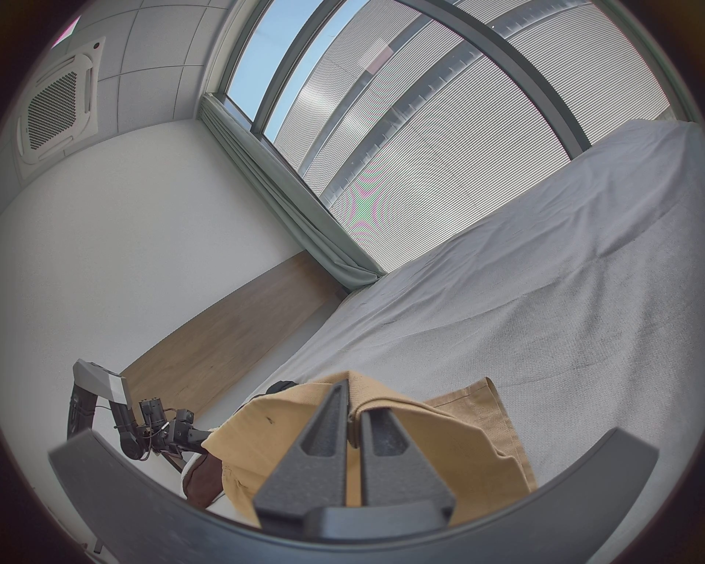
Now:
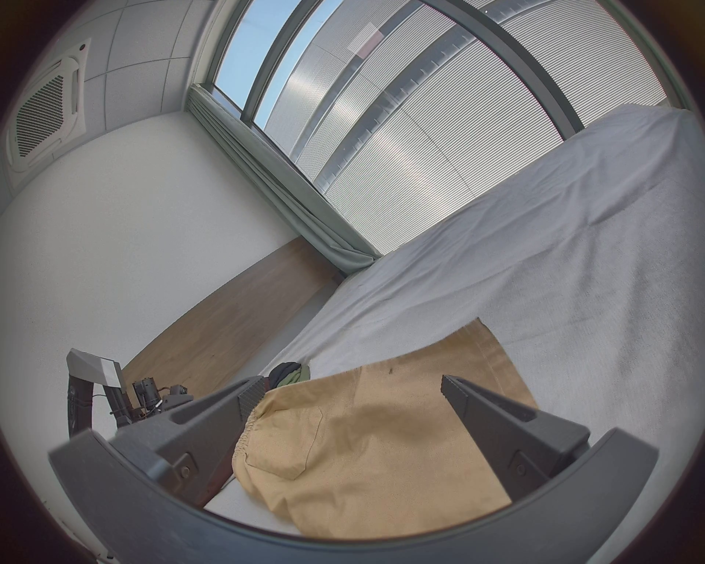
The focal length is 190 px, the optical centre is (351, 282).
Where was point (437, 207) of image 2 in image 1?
[442, 226]
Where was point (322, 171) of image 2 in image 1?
[329, 184]
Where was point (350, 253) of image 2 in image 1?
[354, 269]
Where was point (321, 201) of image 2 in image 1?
[326, 216]
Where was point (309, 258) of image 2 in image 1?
[313, 273]
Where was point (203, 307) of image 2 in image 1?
[204, 317]
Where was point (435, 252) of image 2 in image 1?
[439, 275]
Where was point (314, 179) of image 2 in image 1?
[321, 193]
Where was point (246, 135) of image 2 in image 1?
[255, 147]
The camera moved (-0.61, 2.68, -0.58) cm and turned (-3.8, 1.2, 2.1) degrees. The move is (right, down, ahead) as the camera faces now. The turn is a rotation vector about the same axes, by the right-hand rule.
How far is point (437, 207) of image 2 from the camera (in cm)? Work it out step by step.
Same point in image 1: (442, 226)
Lens distortion: too large to triangulate
Estimated depth ≈ 95.5 cm
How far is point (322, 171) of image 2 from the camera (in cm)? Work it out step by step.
Same point in image 1: (329, 184)
Lens distortion: too large to triangulate
Estimated depth ≈ 116.6 cm
